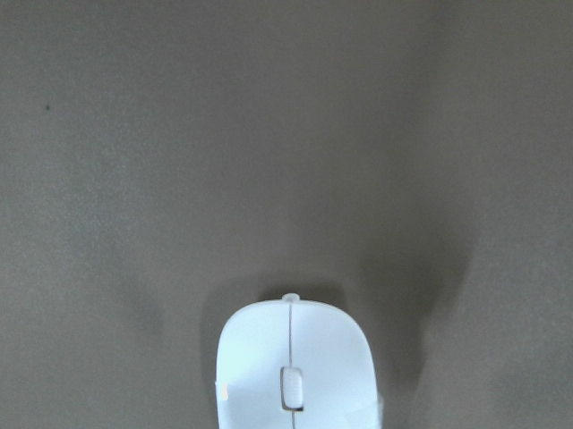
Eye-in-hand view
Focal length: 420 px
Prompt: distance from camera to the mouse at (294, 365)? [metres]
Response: 0.142 m or so.

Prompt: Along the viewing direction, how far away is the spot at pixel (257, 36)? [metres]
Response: Roughly 0.128 m.

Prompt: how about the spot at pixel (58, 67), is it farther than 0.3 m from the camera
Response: No

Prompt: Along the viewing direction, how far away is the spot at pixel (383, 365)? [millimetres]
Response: That's 159 mm.

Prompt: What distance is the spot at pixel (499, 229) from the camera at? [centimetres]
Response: 13.4 cm.

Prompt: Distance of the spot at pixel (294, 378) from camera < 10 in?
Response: Yes

